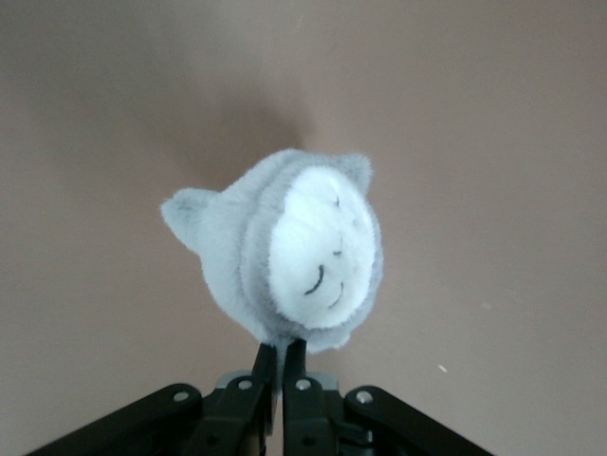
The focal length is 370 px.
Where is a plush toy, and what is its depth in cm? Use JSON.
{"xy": [287, 241], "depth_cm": 13.3}
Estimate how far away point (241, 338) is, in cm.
28.3
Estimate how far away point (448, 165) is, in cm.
26.8
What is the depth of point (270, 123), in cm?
24.2
